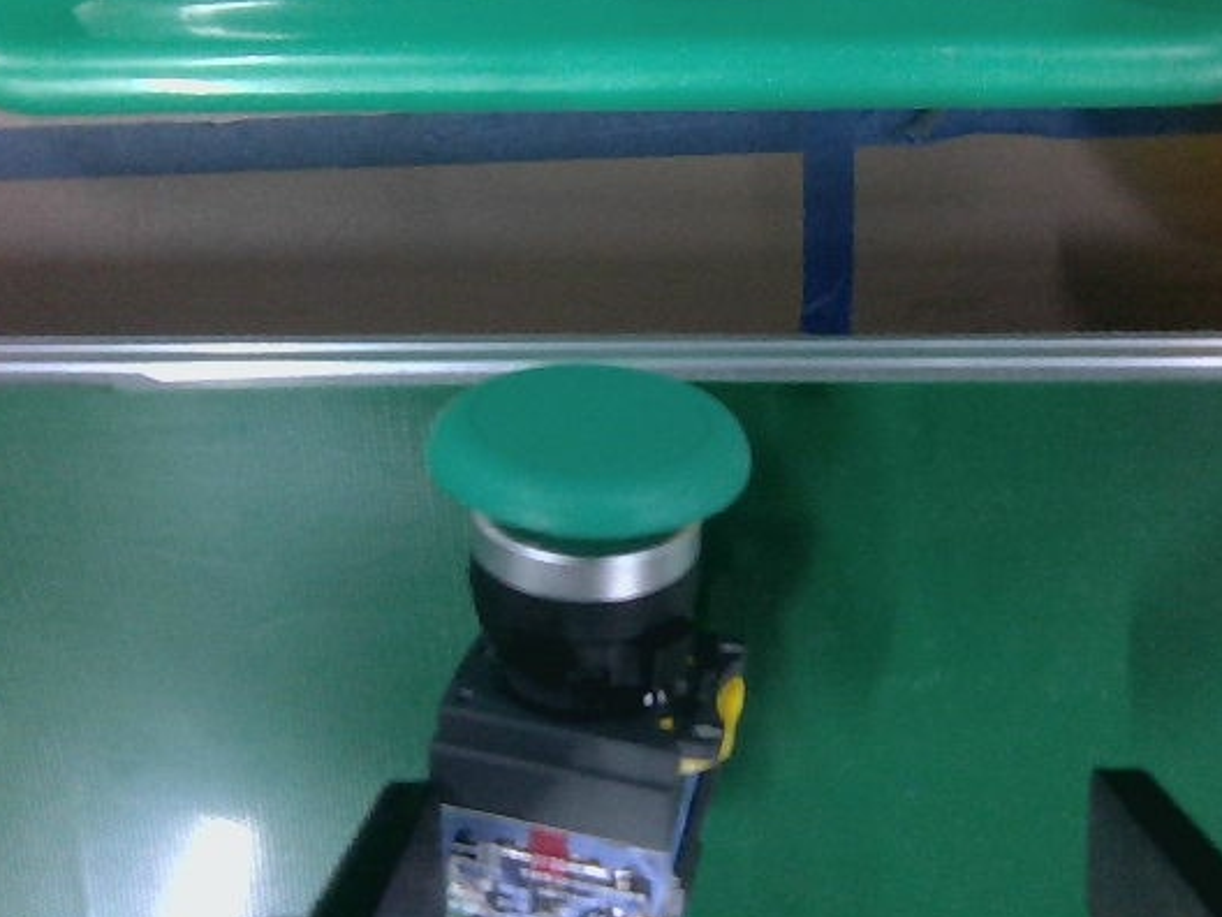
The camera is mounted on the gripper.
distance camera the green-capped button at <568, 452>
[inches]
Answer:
5.1 in
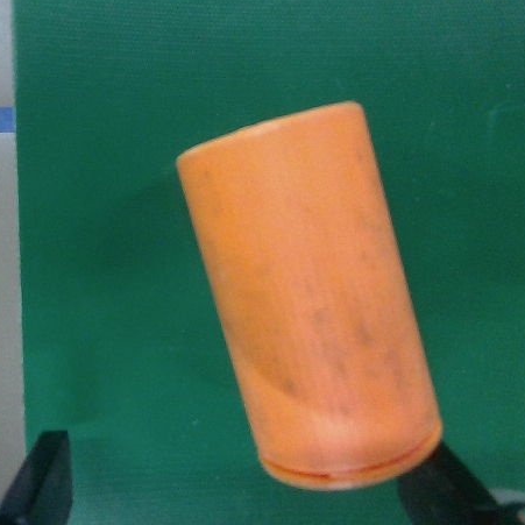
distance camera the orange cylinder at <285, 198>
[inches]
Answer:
4.6 in
